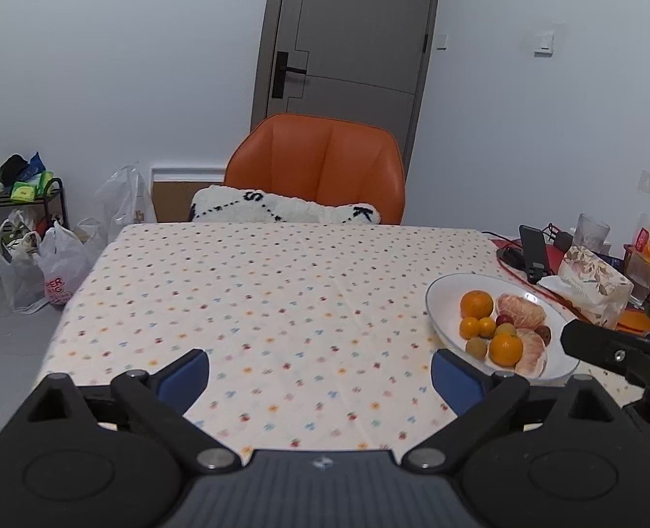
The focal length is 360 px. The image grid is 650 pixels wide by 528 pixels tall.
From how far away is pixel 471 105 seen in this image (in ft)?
4.502

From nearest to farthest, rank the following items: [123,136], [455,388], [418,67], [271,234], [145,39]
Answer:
1. [455,388]
2. [271,234]
3. [145,39]
4. [123,136]
5. [418,67]

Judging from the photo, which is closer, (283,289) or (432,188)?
(283,289)

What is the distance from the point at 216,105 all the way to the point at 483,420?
5.724ft

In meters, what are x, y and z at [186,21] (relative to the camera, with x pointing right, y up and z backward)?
(-0.630, 1.116, -1.283)

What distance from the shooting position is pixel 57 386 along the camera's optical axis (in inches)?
2.90

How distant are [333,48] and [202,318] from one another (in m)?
1.608

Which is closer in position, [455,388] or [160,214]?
[455,388]

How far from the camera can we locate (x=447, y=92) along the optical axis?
152.8 cm

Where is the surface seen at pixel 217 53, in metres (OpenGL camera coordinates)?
(-0.494, 0.975, -1.410)

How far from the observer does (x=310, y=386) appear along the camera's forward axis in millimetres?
303

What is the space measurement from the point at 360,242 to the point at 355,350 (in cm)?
26.7

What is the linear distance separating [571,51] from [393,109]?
104.4 cm

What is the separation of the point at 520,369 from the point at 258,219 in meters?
0.662

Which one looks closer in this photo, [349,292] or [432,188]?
[349,292]

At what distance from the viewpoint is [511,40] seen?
42.26 inches

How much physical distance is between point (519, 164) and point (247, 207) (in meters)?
0.975

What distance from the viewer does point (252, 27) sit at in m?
1.386

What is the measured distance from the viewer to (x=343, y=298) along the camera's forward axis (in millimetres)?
437

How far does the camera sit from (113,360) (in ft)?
0.928

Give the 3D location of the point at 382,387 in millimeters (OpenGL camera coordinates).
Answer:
(52, -112, -311)

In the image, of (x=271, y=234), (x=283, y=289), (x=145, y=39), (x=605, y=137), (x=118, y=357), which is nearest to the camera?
(x=118, y=357)

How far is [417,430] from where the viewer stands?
0.270 meters
